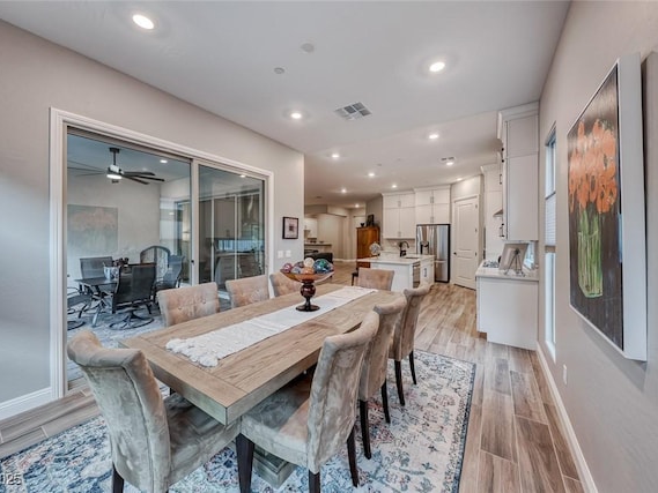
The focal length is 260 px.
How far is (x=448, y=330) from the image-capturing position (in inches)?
147

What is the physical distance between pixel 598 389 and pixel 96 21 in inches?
151

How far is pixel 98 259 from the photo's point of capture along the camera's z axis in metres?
3.44

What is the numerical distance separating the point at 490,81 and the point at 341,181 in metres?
4.84

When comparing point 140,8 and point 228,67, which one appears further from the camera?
point 228,67

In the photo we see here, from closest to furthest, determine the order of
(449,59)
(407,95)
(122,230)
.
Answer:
(449,59), (407,95), (122,230)

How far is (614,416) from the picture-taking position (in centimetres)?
109

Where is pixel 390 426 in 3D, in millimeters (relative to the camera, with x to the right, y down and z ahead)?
(424, 1258, 1825)

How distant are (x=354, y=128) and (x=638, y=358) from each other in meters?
3.58

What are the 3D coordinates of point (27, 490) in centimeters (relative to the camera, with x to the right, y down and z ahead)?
(-158, 127, 134)

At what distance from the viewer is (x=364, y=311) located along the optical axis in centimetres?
204

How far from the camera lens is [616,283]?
0.96 metres

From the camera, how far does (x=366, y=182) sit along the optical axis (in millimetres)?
7365

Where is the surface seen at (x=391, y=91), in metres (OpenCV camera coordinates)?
(0.66, -1.66, 2.80)

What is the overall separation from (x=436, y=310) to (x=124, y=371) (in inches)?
186

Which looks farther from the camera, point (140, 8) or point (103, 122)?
point (103, 122)

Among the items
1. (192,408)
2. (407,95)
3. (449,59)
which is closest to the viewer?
(192,408)

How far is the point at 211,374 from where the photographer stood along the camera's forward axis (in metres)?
1.11

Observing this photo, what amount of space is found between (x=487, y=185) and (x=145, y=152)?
19.8ft

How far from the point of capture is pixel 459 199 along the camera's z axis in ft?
23.1

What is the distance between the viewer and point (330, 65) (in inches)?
92.9

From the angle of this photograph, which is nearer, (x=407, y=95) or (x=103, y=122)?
(x=103, y=122)

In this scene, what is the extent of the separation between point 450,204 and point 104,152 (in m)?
7.40
